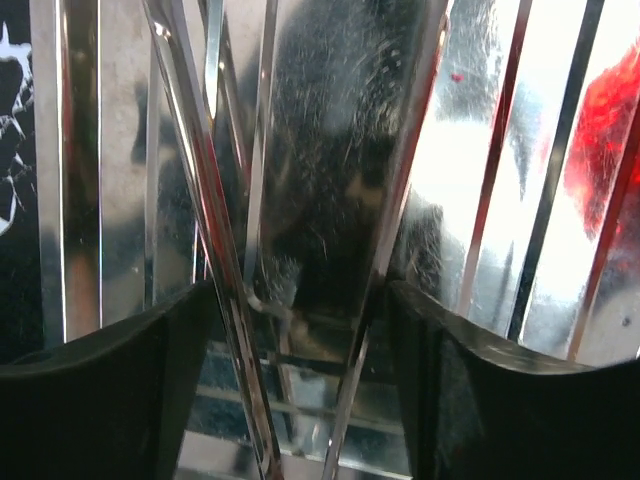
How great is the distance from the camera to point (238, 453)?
180 mm

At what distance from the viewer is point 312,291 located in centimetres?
15.6

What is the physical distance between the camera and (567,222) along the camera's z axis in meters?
0.141

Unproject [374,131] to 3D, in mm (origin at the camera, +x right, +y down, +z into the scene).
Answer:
(19, -40, 139)

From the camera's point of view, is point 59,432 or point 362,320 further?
point 362,320

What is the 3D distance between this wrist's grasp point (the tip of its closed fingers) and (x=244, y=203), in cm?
3.9

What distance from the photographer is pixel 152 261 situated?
0.547ft

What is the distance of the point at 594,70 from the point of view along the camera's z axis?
12.9 cm

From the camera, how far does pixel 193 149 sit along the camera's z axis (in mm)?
140

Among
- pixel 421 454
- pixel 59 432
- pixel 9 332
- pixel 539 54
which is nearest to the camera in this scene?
pixel 59 432

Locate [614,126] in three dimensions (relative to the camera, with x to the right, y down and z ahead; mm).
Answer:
(100, -40, 132)

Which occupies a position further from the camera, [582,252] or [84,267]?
[84,267]

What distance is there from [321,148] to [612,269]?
4.52 inches

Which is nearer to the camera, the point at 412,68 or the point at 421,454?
the point at 421,454

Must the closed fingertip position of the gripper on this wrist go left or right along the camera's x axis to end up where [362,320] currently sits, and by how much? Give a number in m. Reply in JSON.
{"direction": "right", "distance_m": 0.025}

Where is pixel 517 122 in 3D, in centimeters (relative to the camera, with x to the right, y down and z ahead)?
(6.9, -4.2, 13.7)

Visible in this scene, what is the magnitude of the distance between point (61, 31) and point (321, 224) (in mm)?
124

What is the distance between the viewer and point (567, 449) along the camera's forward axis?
53mm

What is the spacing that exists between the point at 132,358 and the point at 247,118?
0.093 meters

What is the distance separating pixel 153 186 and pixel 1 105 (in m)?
0.074

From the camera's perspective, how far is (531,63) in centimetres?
13.2

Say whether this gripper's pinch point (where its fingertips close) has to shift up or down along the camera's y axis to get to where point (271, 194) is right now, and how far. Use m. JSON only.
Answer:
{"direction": "up", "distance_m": 0.035}

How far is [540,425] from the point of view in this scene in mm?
56

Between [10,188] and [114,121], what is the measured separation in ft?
0.197

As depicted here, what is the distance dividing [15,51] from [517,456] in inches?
8.38

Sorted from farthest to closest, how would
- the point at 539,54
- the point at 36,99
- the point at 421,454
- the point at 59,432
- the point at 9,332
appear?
the point at 9,332, the point at 36,99, the point at 539,54, the point at 421,454, the point at 59,432

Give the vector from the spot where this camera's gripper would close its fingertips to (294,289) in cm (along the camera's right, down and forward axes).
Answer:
(-0.2, 0.1, 0.8)
